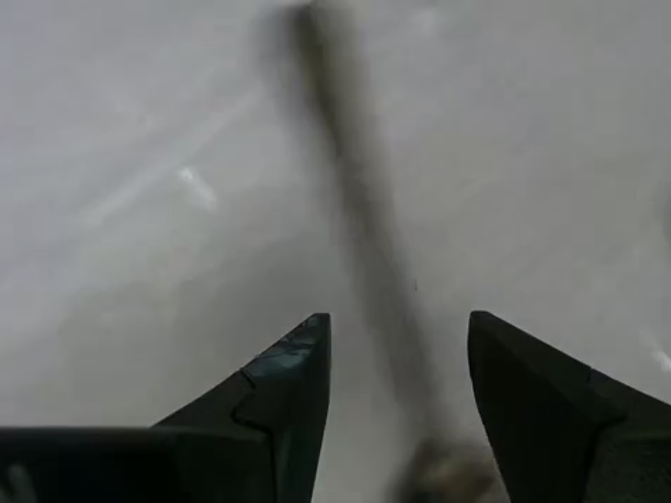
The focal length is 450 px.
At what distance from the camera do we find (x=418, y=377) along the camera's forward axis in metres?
0.120

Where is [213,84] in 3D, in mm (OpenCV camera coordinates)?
(-29, -40, 109)

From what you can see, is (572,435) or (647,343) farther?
(647,343)

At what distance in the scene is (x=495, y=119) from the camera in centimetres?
12.0

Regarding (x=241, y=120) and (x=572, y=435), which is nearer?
(x=572, y=435)

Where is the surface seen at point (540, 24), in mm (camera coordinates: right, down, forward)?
(56, -62, 121)

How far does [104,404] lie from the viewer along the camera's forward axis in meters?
0.109

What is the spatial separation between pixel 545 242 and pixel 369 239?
0.050 meters

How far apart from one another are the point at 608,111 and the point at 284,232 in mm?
97

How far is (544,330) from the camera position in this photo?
0.409 feet

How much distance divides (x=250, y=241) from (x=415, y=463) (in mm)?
74

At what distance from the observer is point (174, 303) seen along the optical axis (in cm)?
11.0

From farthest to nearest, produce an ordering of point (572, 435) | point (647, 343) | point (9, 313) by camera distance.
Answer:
point (647, 343) > point (9, 313) > point (572, 435)

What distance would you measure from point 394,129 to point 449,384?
7.0cm

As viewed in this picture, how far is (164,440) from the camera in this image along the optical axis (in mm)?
36

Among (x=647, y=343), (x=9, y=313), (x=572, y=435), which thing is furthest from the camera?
(x=647, y=343)

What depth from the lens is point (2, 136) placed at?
103 millimetres

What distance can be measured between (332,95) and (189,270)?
55mm

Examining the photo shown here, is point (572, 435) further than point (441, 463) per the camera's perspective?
No

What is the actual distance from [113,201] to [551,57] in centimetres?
11.9

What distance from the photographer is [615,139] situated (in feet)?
0.412

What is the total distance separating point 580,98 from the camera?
12.3cm

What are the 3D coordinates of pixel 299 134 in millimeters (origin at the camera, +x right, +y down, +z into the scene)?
(-9, -29, 112)
